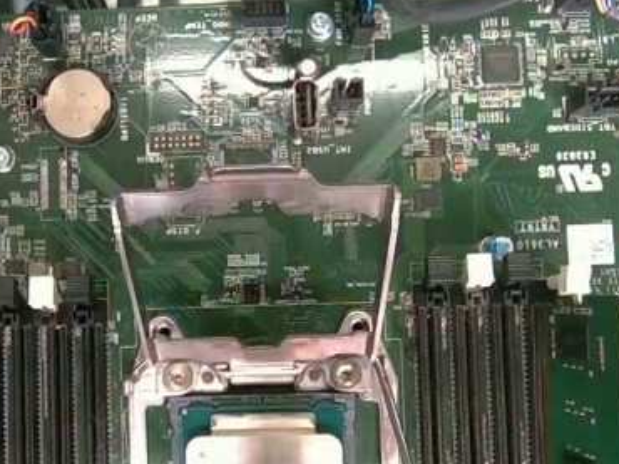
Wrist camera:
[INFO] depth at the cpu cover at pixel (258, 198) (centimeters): 19
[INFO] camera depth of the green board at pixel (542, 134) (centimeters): 20
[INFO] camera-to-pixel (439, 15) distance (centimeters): 19
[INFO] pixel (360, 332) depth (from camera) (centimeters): 19
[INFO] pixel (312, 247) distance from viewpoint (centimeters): 19
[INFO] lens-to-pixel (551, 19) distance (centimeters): 20
